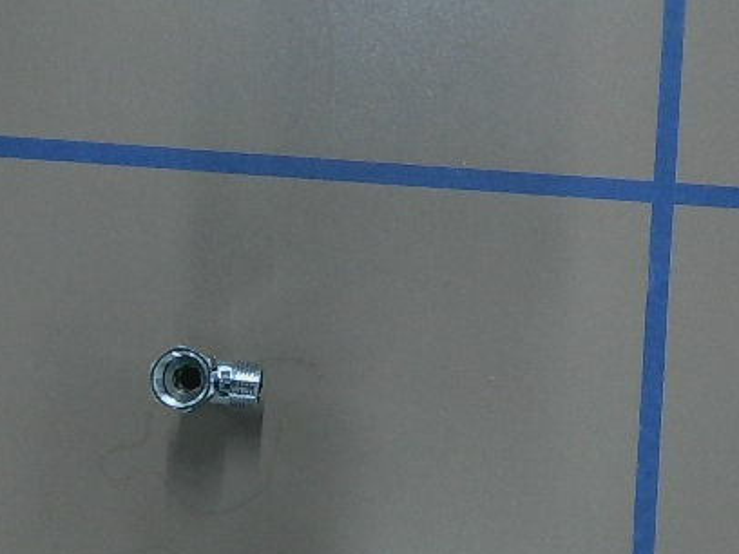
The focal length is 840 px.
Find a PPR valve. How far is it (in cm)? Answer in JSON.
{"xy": [189, 377], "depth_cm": 34.3}
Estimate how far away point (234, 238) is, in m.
0.389
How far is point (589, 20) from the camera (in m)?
0.394
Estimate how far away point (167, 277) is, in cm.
38.8
